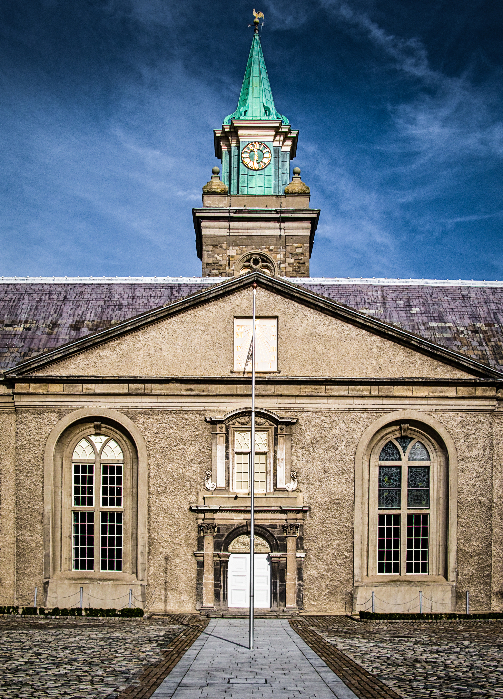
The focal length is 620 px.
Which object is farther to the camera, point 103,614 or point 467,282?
point 467,282

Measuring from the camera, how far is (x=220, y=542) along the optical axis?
73.3ft

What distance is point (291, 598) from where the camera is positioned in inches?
872

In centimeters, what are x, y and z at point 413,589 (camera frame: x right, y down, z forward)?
(581, 861, 2231)

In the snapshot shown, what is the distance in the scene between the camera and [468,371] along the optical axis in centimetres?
2327

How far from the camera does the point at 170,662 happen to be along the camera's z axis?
48.9 feet

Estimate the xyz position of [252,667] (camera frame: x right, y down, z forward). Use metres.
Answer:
(0.03, 7.42, 14.51)

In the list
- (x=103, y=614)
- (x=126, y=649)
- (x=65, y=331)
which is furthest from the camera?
(x=65, y=331)

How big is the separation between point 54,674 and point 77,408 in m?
11.0

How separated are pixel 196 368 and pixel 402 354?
305 inches

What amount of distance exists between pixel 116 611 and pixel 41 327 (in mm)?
11578

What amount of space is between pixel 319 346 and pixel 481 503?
8.29 meters

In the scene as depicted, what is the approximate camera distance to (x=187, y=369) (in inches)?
912

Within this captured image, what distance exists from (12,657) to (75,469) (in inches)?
347

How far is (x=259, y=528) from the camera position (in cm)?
2241

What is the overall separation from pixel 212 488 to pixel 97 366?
622cm

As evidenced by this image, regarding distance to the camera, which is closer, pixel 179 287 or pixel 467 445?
pixel 467 445

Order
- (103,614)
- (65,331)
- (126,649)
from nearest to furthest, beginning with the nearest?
(126,649), (103,614), (65,331)

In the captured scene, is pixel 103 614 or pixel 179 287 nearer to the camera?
pixel 103 614

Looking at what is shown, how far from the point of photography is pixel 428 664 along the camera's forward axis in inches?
588

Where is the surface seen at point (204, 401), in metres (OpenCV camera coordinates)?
(-1.75, 1.92, 23.02)

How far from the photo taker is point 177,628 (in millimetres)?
19555
